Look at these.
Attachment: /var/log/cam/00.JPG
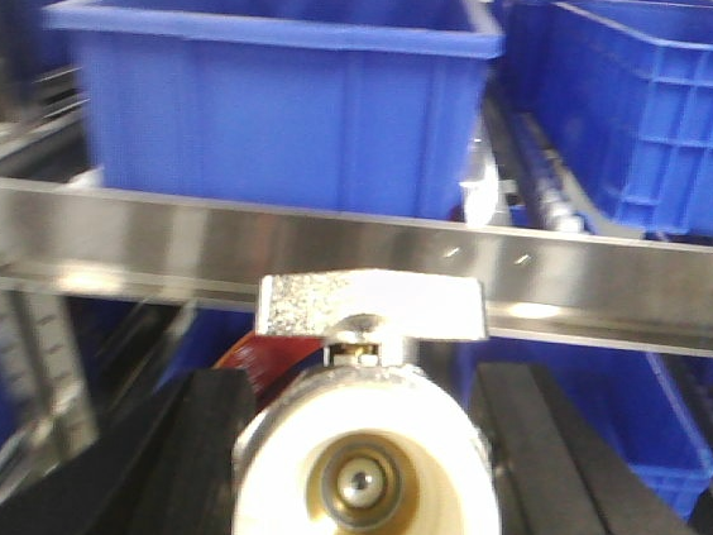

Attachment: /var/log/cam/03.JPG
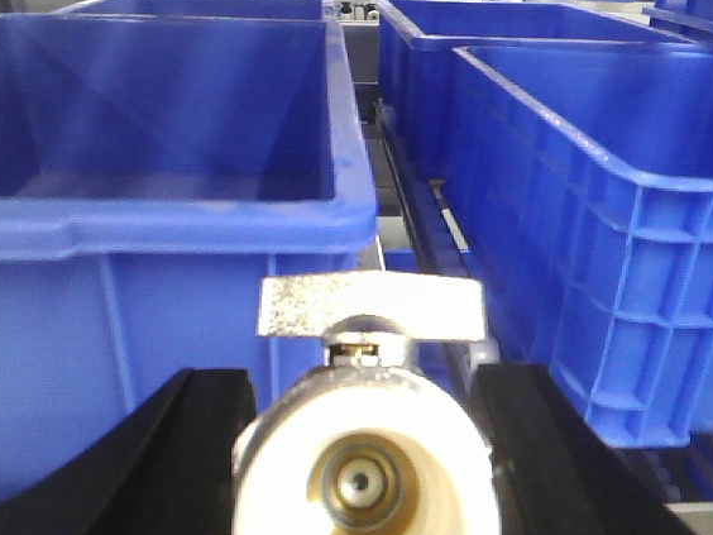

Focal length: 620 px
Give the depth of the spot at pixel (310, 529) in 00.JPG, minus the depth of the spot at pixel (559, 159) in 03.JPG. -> -27.5 cm
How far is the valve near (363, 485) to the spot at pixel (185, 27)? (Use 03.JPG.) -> 61.0 cm
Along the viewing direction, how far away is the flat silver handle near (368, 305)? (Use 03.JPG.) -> 10.0 cm
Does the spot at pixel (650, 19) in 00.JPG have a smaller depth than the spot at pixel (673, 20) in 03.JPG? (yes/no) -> No
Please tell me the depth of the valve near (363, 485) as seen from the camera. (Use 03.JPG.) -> 9.2 cm
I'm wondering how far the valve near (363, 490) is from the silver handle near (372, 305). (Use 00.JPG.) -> 3.1 cm
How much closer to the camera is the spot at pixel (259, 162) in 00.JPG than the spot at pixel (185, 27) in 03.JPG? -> 13.1 cm
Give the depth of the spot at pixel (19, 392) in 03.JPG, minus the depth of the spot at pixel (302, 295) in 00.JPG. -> 17.8 cm
